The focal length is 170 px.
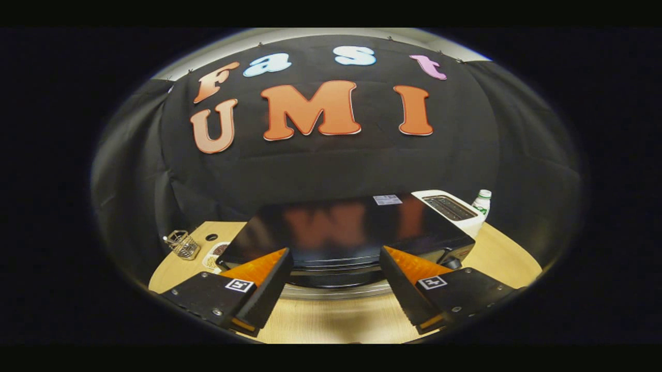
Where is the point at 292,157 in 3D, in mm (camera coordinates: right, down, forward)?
(-167, -161, 640)

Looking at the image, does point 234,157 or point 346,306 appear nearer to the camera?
point 346,306

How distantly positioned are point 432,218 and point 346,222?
0.506 ft

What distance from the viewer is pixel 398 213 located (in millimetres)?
298

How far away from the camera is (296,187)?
69.3cm

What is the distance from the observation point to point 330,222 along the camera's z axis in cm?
28.6

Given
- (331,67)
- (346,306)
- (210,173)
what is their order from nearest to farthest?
(346,306) → (331,67) → (210,173)

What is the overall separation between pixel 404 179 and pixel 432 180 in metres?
0.145

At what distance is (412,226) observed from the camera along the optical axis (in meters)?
0.245

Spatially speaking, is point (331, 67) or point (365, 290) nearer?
point (365, 290)

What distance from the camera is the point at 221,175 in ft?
2.197

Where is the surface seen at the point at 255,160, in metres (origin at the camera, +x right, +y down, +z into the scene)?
(-0.334, -0.154, 0.644)

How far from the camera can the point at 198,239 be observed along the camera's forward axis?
502 millimetres

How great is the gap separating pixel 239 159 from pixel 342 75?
1.930 feet

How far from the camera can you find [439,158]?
0.642 metres

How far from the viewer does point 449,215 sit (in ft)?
1.064

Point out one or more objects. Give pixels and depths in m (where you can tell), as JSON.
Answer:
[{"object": "wooden table", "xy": [507, 253]}, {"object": "silver handle bar", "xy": [336, 292], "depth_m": 0.250}, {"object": "black toaster oven", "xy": [351, 230], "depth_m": 0.258}, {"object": "white slot toaster", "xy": [451, 208], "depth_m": 0.351}, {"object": "small wire basket", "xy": [182, 244]}, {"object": "white bottle", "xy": [482, 202]}]

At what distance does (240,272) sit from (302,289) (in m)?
0.206
